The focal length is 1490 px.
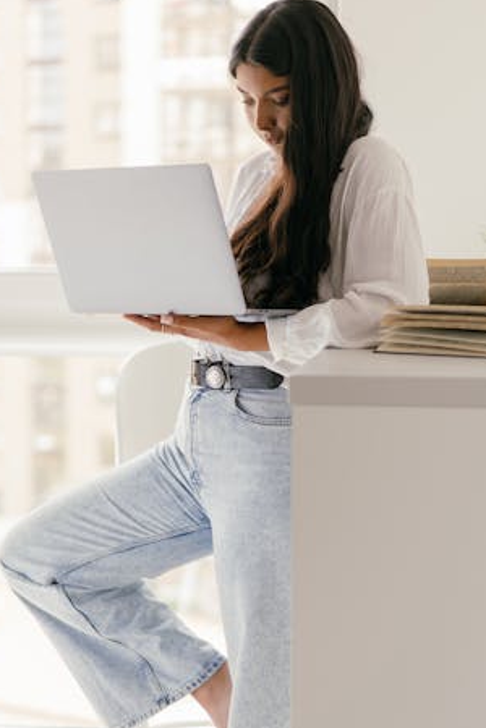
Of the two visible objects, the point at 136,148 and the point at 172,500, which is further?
the point at 136,148

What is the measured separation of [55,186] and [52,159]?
3.55ft

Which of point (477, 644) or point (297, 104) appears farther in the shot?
point (297, 104)

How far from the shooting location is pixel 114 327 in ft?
9.31

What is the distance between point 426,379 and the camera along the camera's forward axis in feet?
4.59

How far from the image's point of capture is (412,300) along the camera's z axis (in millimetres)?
1887

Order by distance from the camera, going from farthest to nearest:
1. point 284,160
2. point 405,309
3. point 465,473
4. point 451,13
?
1. point 451,13
2. point 284,160
3. point 405,309
4. point 465,473

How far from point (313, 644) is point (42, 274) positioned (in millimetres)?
1567

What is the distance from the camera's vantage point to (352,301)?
6.05 ft

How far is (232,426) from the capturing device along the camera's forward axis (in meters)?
1.98

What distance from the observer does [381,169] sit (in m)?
1.93

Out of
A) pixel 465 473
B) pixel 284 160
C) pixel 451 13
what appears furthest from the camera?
pixel 451 13

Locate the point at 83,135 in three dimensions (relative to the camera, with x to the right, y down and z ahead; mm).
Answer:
(-309, -442, 2890)

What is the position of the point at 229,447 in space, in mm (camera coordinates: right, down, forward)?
(-18, 111, 1978)

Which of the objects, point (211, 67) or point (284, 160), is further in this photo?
point (211, 67)

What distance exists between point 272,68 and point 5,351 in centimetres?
109

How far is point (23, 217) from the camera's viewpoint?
291cm

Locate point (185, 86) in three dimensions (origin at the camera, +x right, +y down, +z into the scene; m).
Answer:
(-0.11, -0.53, 2.86)

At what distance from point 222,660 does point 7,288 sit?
97 centimetres

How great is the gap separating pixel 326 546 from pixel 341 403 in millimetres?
139

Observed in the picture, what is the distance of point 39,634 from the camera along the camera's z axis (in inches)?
117

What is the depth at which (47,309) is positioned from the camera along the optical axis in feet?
9.39

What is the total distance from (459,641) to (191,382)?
2.45ft
